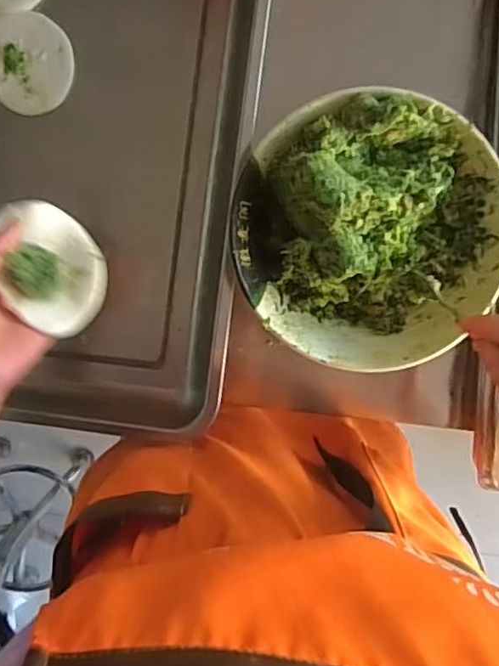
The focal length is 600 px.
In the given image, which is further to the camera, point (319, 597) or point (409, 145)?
point (409, 145)

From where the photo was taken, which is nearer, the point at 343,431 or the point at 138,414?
the point at 138,414

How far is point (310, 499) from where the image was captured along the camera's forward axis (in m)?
0.457

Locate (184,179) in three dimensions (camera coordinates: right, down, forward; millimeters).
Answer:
(-61, -143, 538)

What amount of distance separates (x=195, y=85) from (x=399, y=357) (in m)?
0.298

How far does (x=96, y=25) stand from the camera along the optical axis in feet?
1.681

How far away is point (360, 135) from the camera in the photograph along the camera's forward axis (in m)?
0.460

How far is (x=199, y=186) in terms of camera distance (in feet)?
1.764

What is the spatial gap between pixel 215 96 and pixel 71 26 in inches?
5.64

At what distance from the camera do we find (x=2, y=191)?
0.527m

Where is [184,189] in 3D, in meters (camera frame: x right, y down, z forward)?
(-0.061, -0.134, 0.539)

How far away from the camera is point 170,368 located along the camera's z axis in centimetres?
56.3

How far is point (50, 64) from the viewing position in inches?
20.00

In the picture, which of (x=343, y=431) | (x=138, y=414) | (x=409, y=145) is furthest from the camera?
(x=343, y=431)

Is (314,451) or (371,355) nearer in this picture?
(371,355)

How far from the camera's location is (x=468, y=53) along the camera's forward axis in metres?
0.579

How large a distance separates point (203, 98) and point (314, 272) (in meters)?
0.192

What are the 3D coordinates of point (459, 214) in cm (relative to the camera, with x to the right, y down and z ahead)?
(17.0, -10.0, 50.2)

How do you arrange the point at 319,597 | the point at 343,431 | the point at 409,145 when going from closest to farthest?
the point at 319,597, the point at 409,145, the point at 343,431

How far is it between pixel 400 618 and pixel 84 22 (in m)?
0.513

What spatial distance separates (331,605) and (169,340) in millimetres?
334

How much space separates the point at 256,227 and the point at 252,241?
0.012 meters

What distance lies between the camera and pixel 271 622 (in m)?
0.255
